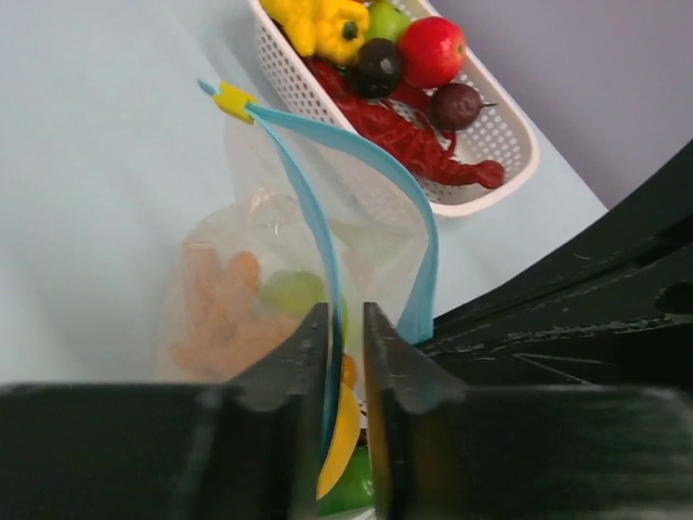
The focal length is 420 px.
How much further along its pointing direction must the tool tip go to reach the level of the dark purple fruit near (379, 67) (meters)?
0.385 meters
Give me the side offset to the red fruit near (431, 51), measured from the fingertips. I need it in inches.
right: 3.8 inches
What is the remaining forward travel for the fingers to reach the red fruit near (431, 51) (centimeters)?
40.6 centimeters
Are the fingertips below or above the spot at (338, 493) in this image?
above
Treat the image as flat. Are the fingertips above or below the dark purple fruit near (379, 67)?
below
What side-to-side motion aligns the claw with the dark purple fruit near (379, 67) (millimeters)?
right: 36 millimeters
